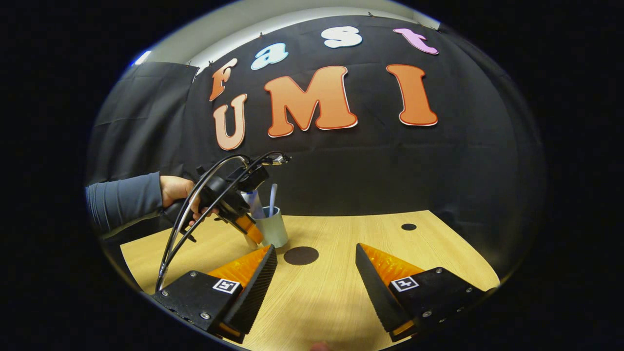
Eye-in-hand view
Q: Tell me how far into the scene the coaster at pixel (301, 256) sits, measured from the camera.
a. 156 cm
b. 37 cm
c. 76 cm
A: b. 37 cm
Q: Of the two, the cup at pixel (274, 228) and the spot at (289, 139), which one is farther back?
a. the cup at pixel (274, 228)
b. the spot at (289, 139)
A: b. the spot at (289, 139)
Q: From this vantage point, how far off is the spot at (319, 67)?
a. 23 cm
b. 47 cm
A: b. 47 cm
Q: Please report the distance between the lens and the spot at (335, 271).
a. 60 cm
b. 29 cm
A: b. 29 cm
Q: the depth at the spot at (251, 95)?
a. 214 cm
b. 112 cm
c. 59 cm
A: c. 59 cm
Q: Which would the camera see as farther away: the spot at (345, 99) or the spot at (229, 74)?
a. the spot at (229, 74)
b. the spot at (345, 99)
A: a. the spot at (229, 74)
